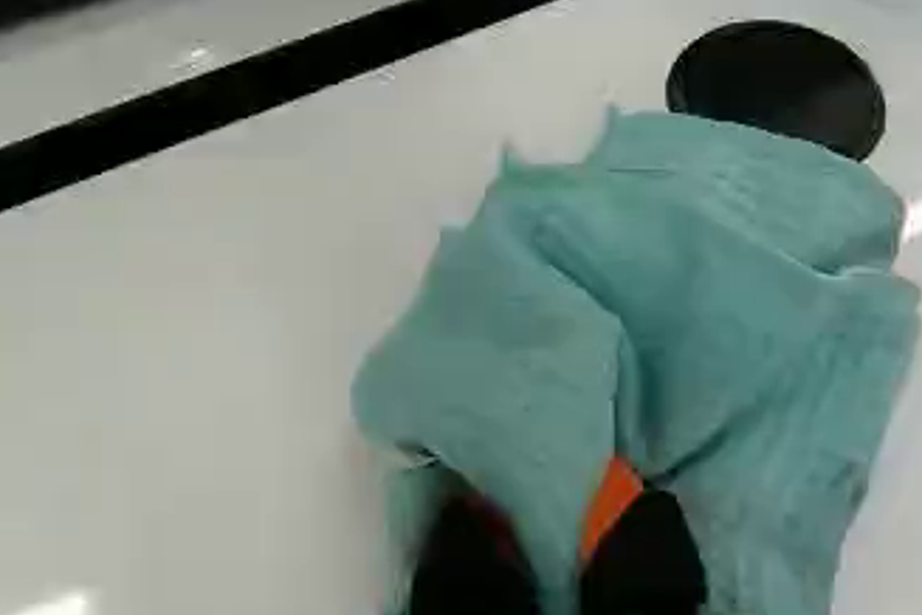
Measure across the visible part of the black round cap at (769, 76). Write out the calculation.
Real size ≈ 8.9 cm
Opposite edges: (679, 53), (884, 106)
Apparent size = √((884 − 679)² + (106 − 53)²) = 212 px
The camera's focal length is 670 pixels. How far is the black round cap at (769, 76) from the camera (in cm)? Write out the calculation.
Depth = focal length × real size ÷ apparent size = 670 × 8.9 ÷ 212 = 28.1 cm
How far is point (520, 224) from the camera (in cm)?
16.1
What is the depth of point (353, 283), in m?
0.250
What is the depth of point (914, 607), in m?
0.203
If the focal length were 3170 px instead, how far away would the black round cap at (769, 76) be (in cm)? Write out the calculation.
Depth = focal length × real size ÷ apparent size = 3170 × 8.9 ÷ 212 = 133.1 cm
